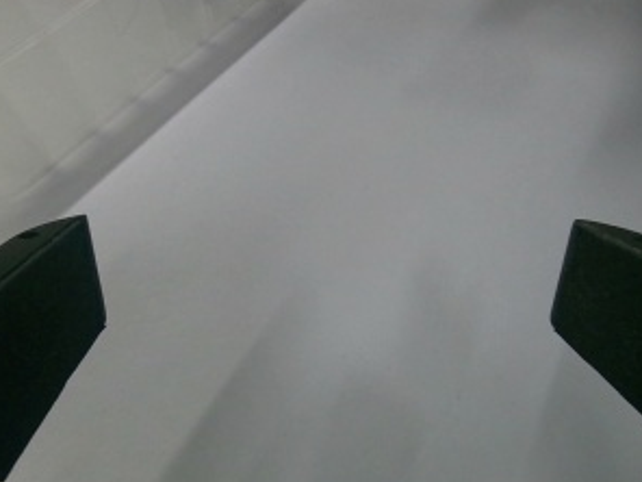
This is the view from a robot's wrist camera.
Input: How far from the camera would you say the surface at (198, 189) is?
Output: 17.9 centimetres
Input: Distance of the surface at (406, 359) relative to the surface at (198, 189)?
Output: 9.9 centimetres
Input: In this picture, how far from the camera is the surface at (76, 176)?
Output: 18.5 centimetres
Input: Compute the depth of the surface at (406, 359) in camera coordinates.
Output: 13.8 centimetres
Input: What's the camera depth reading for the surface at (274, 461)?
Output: 12.2 centimetres
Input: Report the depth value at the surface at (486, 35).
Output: 23.0 centimetres
